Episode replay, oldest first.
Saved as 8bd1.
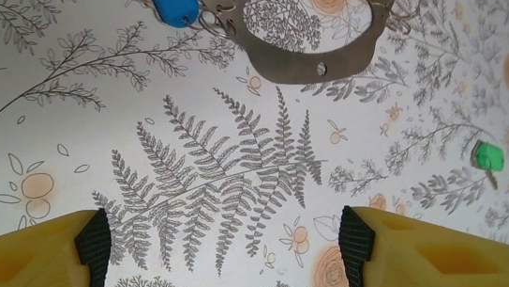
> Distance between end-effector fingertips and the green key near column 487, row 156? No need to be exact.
34 cm.
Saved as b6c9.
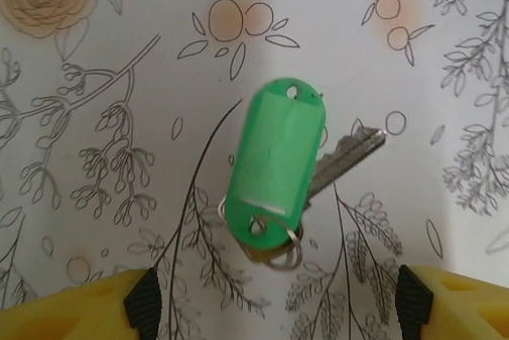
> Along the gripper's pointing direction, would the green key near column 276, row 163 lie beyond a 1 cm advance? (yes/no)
Yes.
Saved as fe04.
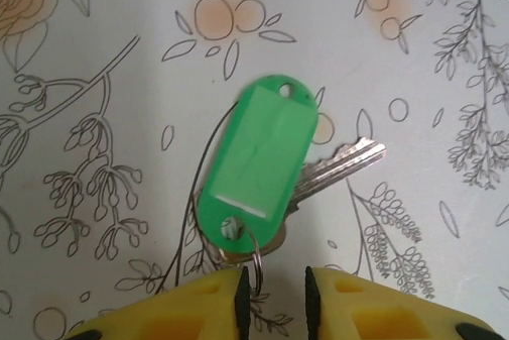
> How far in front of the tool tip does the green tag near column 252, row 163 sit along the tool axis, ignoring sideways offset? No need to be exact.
2 cm.
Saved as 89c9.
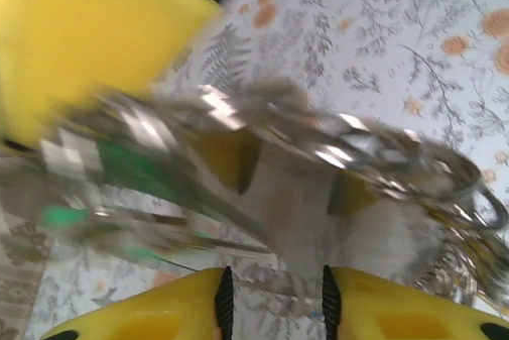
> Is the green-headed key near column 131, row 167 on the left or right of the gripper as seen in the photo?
Left.
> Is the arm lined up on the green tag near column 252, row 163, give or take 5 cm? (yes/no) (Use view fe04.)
Yes.
